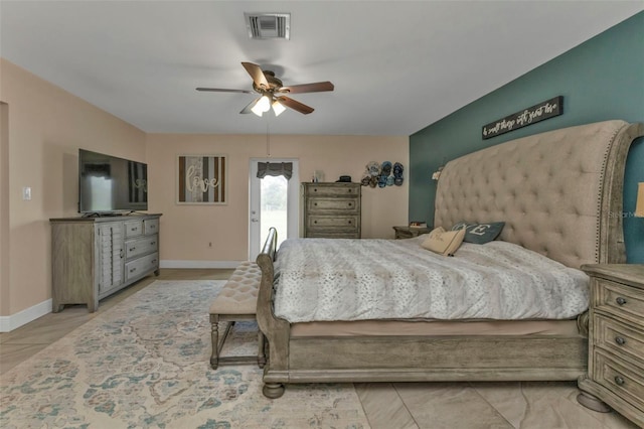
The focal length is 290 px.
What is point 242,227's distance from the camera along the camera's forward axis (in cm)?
542

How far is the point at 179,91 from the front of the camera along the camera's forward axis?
328 cm

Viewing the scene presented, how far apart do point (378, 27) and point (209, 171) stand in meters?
4.11

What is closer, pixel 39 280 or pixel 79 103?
pixel 39 280

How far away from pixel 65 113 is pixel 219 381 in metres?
3.49

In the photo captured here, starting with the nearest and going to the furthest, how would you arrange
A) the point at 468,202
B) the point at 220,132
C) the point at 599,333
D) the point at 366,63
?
1. the point at 599,333
2. the point at 366,63
3. the point at 468,202
4. the point at 220,132

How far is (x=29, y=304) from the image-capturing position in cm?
292

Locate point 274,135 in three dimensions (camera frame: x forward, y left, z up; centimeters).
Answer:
(535, 87, 144)

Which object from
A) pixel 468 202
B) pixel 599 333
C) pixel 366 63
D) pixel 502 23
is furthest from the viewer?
pixel 468 202

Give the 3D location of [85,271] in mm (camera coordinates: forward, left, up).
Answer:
(3199, 2576, -618)

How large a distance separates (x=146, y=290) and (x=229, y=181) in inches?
89.1

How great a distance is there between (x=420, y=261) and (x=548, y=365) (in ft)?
3.17

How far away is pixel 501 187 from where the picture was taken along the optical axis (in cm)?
271

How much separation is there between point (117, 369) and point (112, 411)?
503 millimetres

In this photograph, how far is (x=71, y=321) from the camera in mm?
2932

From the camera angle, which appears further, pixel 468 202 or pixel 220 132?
pixel 220 132

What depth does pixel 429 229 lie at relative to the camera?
4.36m

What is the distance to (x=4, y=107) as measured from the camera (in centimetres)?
270

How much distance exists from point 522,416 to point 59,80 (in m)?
4.80

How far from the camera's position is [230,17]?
1.99 m

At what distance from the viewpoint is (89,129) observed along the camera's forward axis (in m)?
3.77

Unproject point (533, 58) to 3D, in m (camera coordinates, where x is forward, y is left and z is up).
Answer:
(2.46, -1.77, 1.30)

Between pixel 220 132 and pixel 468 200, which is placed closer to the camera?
pixel 468 200
